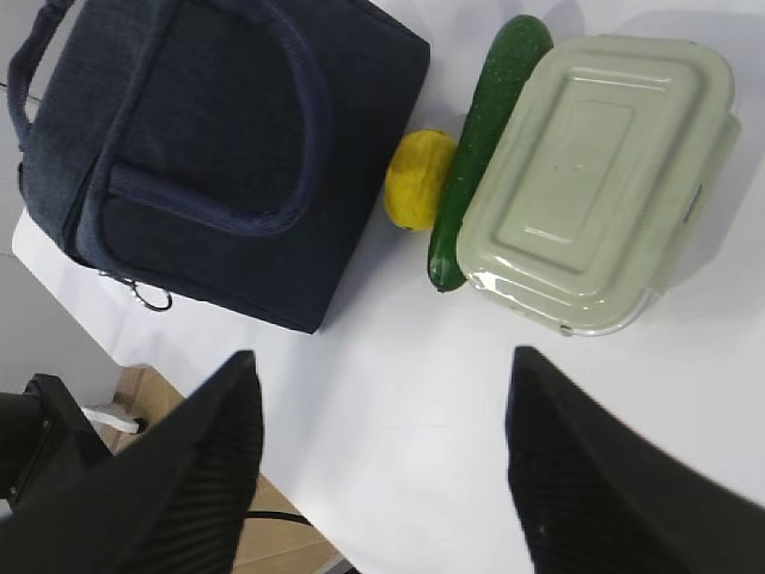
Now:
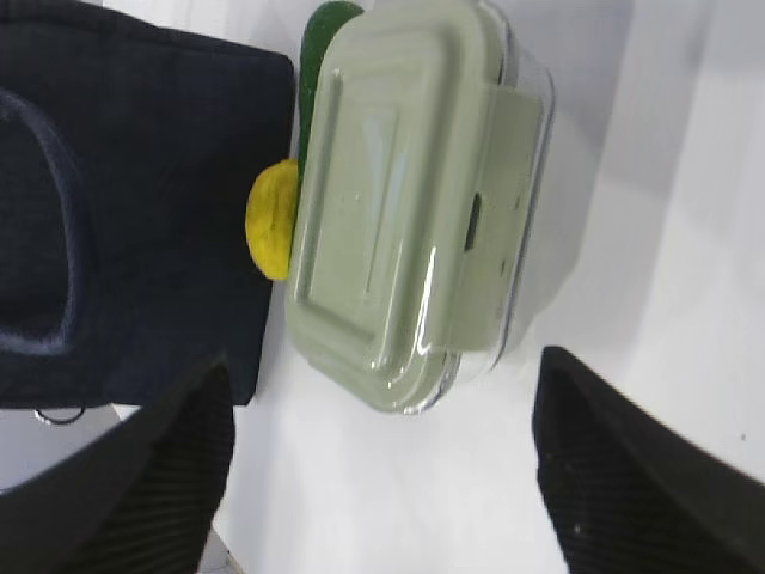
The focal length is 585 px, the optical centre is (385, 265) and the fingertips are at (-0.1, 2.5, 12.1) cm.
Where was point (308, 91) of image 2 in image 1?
[499, 78]
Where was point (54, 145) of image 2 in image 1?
[303, 57]
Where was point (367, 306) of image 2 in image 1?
[576, 250]
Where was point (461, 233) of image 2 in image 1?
[684, 210]
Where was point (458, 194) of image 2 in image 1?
[689, 182]
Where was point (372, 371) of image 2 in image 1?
[576, 297]
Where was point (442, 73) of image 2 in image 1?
[694, 96]
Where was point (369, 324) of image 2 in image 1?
[578, 263]
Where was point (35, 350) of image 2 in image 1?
[235, 228]
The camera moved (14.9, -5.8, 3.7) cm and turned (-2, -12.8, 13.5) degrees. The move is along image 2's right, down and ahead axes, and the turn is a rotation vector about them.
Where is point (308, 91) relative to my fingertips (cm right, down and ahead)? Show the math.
Same point in image 1: (499, 78)
Lens distortion: small
Corrected for the turn = (499, 78) rotated by (2, 12.8, -13.5) degrees = (590, 3)
Shift in x = 590 - 308 = 282 px
Pixels from centre = 590 - 385 = 205 px
Depth = (focal length × move right - pixels from centre × move ahead) / shift = (585 × 14.9 - 205 × 3.7) / 282 = (8716.5 - 758.5) / 282 = 7958 / 282 = 28.2 cm
Right of the camera = (x - centre x) × depth / focal length = (308 - 385) × 28.2 / 585 = -3.7 cm
Down from the camera = (y - centre y) × depth / focal length = (91 - 265) × 28.2 / 585 = -8.4 cm
Offset = (right, down, depth) - fingertips = (-3.7, -8.4, 28.2) - (-0.1, 2.5, 12.1) = (-3.6, -10.9, 16.1) cm
Is that point where the fingertips would close? no
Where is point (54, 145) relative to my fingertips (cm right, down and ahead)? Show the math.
Same point in image 1: (303, 57)
Lens distortion: small
Corrected for the turn = (303, 57) rotated by (2, 12.8, -13.5) degrees = (384, 47)
Shift in x = 384 - 54 = 330 px
Pixels from centre = 384 - 385 = -1 px
Depth = (focal length × move right - pixels from centre × move ahead) / shift = (585 × 14.9 - (-1) × 3.7) / 330 = (8716.5 - (-3.7)) / 330 = 8720.2 / 330 = 26.4 cm
Right of the camera = (x - centre x) × depth / focal length = (54 - 385) × 26.4 / 585 = -14.9 cm
Down from the camera = (y - centre y) × depth / focal length = (145 - 265) × 26.4 / 585 = -5.4 cm
Offset = (right, down, depth) - fingertips = (-14.9, -5.4, 26.4) - (-0.1, 2.5, 12.1) = (-14.8, -7.9, 14.3) cm
Is that point where the fingertips would close? no
